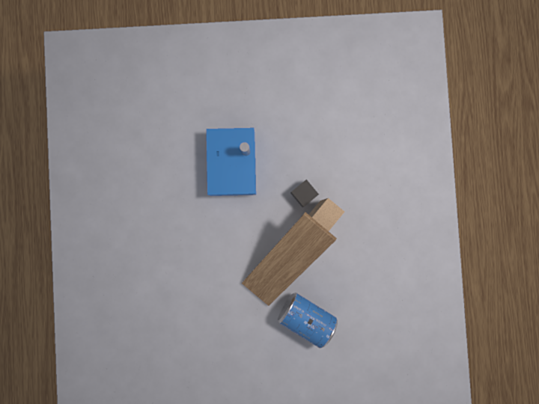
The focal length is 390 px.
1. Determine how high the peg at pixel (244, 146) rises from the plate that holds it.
5.7 centimetres
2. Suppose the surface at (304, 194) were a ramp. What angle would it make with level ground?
0 degrees
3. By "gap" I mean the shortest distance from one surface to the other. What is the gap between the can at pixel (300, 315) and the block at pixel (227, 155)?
23.1 centimetres
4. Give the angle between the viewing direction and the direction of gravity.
2 degrees
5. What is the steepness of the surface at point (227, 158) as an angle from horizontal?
0 degrees
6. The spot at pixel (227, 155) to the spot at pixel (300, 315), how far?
37.0 centimetres
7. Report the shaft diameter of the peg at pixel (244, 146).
1.8 centimetres
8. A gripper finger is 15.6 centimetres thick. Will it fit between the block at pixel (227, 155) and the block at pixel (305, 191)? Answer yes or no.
no
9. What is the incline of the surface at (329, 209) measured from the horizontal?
0 degrees
